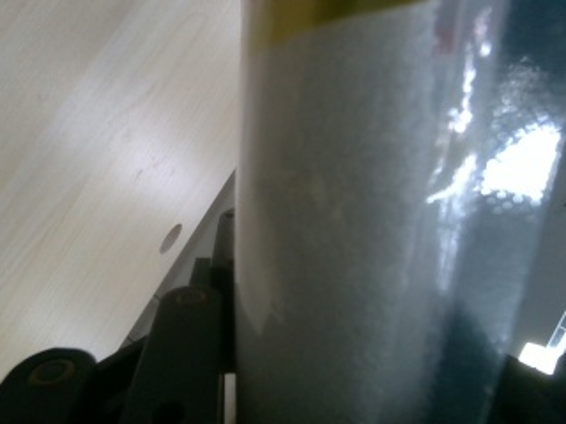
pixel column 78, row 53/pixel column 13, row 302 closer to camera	pixel column 78, row 53
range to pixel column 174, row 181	0.45 m
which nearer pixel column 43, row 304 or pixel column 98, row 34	pixel column 98, row 34
